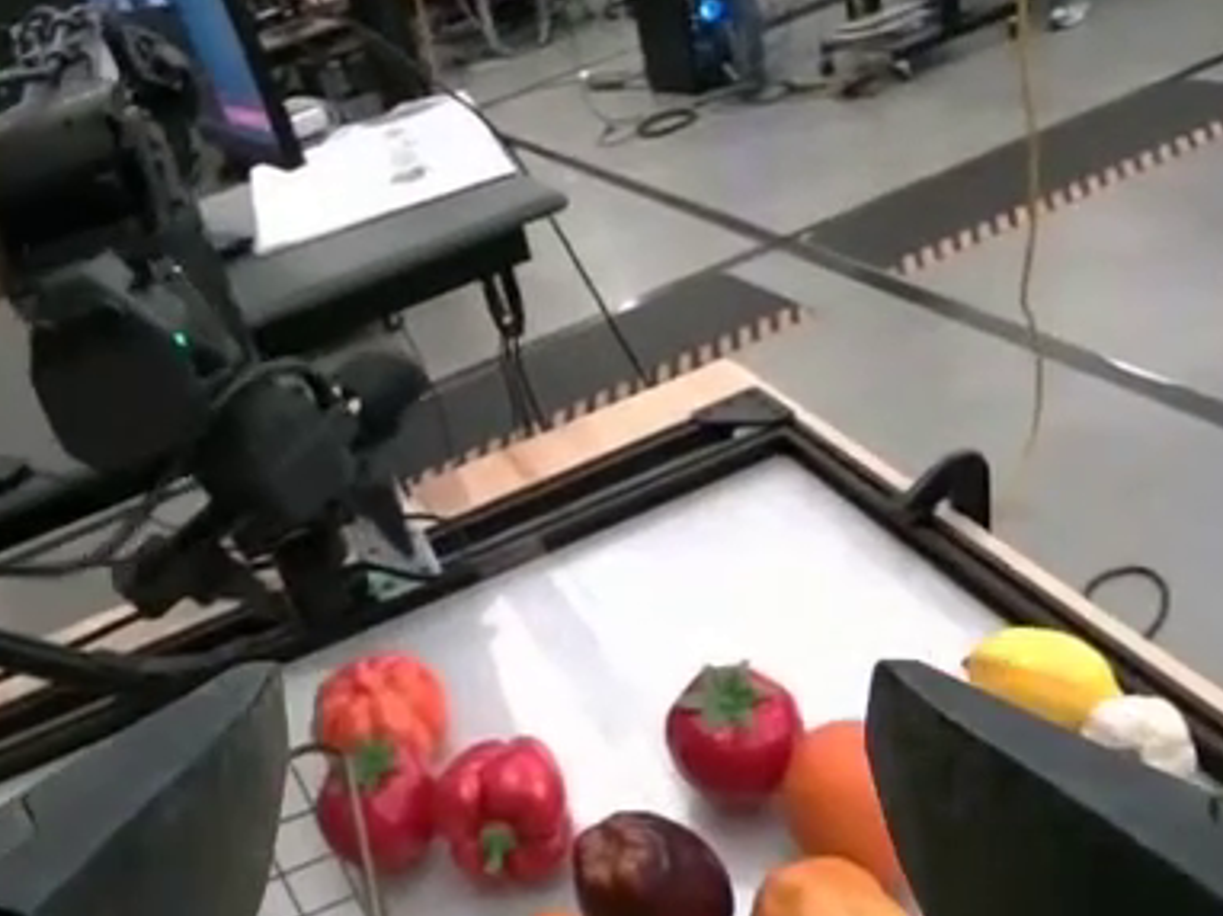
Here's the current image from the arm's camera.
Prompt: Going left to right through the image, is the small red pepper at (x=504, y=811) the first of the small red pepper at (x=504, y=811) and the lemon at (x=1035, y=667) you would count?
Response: yes

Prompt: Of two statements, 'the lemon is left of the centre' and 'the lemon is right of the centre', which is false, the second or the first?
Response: the first

